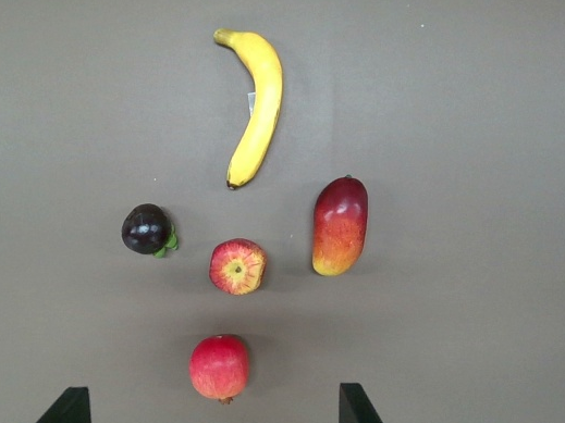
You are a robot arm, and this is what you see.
To crop this photo so the oval dark-red-and-yellow fruit at 339,227 stays in but the small dark purple fruit at 148,229 is cut off, which side should I trim from, right or left?
left
Reading the image from left to right, which do you come to first, the small dark purple fruit at 148,229 or the oval dark-red-and-yellow fruit at 339,227?
the small dark purple fruit
